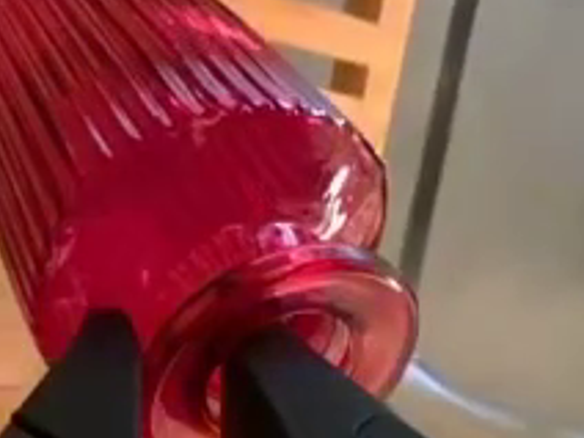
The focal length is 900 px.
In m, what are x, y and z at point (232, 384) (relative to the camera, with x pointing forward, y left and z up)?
(0.090, 0.006, -0.016)

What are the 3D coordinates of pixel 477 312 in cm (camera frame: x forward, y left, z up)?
(221.7, -40.8, -21.4)

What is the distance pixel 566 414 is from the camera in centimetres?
255.7

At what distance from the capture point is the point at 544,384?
2.46 m

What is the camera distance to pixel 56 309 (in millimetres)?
106

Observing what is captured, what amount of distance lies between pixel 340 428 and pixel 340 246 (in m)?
0.03

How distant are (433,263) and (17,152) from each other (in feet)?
6.50

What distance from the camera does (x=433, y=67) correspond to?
1.94 m

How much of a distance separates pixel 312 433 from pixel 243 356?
0.02m

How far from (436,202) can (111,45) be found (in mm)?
1943

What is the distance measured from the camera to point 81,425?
7.2 centimetres

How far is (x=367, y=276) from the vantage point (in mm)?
103

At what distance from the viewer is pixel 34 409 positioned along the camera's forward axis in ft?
0.24

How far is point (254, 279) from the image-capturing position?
0.322 feet

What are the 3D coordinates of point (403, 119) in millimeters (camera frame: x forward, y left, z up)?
(1912, -213, 203)

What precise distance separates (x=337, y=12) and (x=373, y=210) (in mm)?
212

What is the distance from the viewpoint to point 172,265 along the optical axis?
0.329ft
